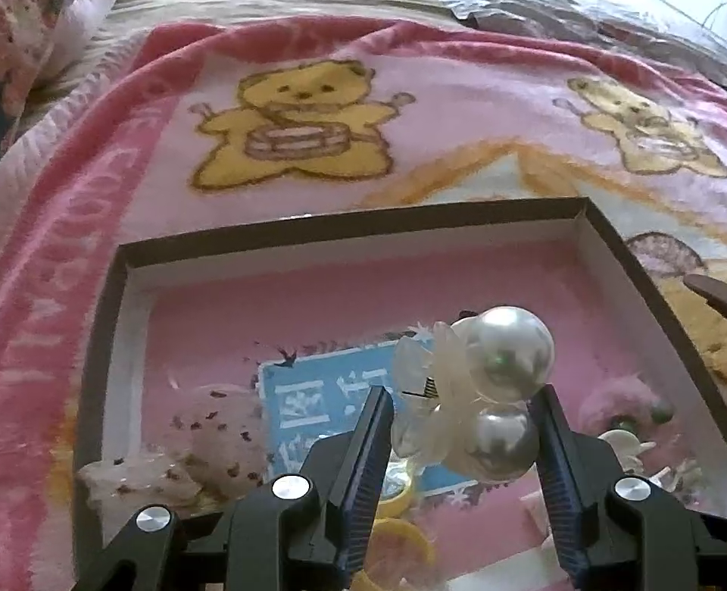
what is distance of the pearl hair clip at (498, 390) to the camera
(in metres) approximately 0.102 metres
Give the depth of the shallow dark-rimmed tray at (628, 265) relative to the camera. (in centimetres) approximately 24.9 centimetres
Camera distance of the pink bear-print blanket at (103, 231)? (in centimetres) approximately 30.4 centimetres
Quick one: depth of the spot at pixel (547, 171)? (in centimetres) approximately 36.0 centimetres
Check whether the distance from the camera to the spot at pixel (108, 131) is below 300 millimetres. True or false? false
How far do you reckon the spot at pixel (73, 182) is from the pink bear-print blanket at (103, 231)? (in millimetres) approximately 85 millimetres
